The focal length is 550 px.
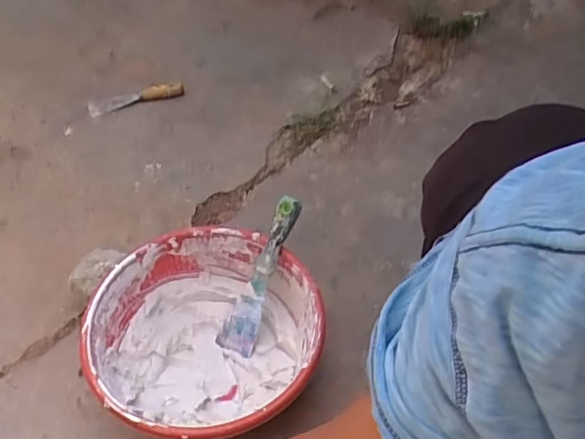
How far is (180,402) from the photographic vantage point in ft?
2.075

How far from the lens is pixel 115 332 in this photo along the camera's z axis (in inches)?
25.90

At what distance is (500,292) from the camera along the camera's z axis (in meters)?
0.233

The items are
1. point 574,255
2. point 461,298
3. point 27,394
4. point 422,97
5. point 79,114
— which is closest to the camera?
point 574,255

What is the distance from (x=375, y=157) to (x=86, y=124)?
491mm

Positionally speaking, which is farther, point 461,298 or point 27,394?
point 27,394

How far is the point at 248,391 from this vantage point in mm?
650

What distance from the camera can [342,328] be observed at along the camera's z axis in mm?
698

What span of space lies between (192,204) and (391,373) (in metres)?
0.600

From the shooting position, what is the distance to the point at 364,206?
841mm

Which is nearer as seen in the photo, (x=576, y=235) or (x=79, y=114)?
(x=576, y=235)

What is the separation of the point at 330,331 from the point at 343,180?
0.914ft

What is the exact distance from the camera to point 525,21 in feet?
4.145

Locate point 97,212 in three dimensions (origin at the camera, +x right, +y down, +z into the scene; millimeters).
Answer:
(-292, -11, 832)

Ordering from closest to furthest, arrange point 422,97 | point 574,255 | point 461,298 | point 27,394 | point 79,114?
point 574,255, point 461,298, point 27,394, point 79,114, point 422,97

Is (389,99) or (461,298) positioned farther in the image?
(389,99)

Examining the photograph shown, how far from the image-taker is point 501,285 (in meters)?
0.233

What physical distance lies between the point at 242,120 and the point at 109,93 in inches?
11.17

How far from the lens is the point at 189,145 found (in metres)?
0.911

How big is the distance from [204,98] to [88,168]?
0.257 m

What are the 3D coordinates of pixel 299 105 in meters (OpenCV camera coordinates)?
(0.012, -0.207, 1.004)

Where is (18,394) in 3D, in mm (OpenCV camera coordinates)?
(-319, 204, 648)

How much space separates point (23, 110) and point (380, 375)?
3.028 ft
